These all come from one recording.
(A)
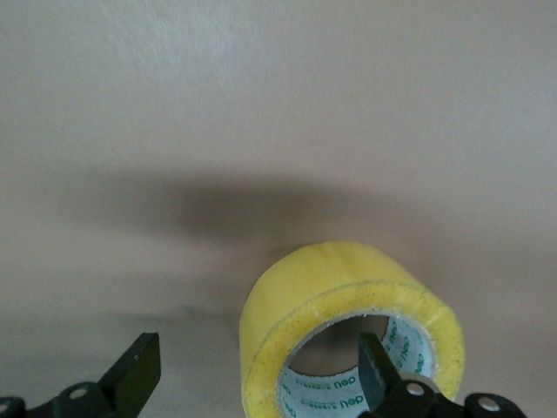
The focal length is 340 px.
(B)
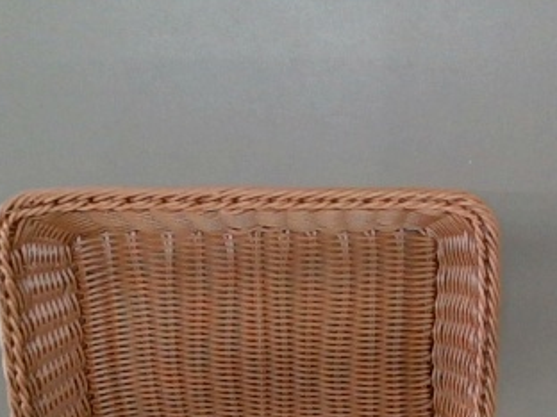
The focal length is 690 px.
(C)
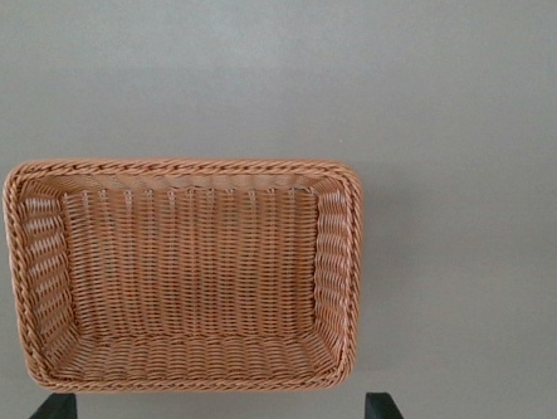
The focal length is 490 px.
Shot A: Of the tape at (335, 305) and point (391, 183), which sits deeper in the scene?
point (391, 183)
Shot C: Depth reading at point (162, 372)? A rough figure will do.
Depth: 510 millimetres.
